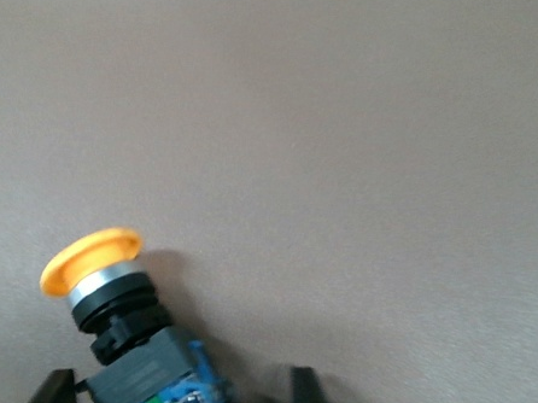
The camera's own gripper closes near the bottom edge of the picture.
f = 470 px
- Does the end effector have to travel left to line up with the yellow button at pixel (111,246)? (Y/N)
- Y
